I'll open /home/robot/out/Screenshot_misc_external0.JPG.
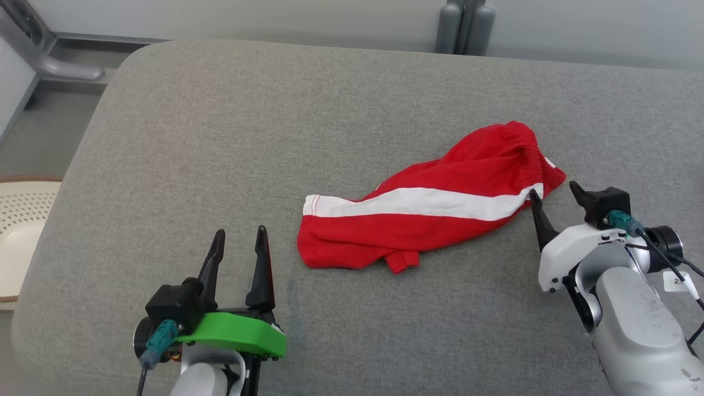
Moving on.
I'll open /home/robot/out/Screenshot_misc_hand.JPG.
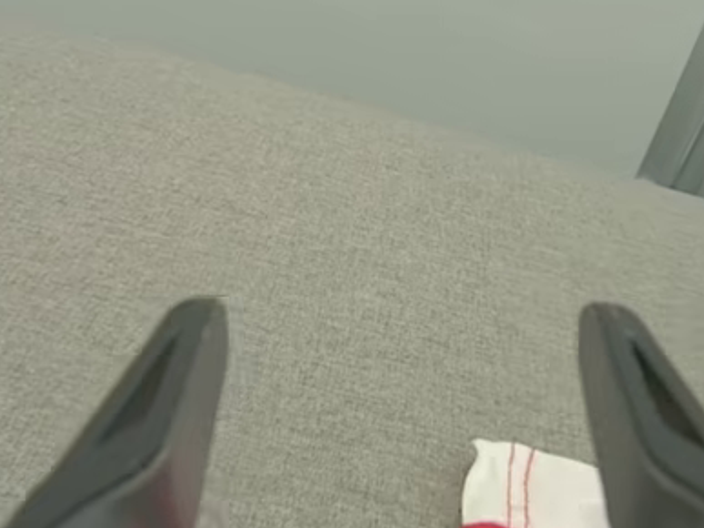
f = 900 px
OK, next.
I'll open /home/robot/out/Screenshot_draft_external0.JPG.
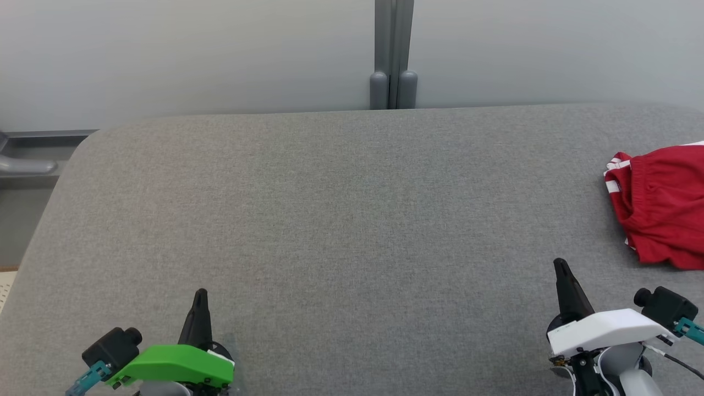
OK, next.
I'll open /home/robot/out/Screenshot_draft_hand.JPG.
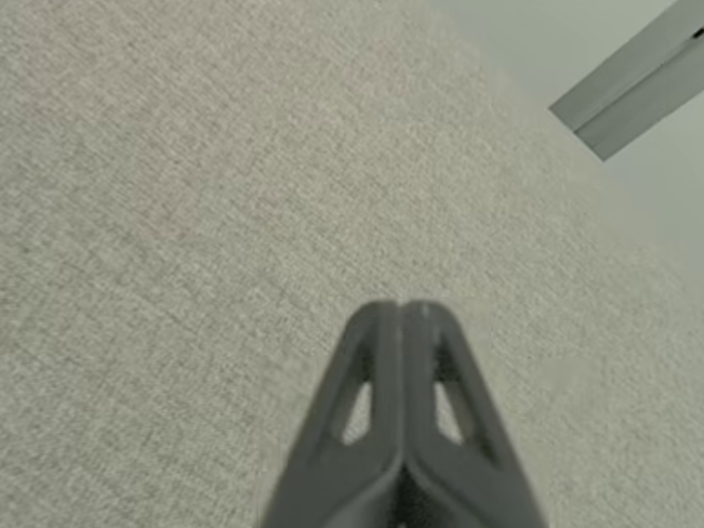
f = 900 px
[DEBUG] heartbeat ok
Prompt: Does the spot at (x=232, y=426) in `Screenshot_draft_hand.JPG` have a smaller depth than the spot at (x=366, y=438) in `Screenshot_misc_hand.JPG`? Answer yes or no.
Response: Yes.

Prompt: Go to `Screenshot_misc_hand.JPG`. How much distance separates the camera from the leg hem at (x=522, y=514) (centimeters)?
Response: 22.0 centimeters.

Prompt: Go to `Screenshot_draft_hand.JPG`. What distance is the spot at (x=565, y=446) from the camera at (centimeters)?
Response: 27.5 centimeters.

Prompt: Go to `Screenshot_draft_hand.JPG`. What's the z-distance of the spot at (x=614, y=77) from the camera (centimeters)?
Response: 75.0 centimeters.

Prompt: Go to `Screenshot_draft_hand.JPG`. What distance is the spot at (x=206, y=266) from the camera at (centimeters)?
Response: 22.0 centimeters.

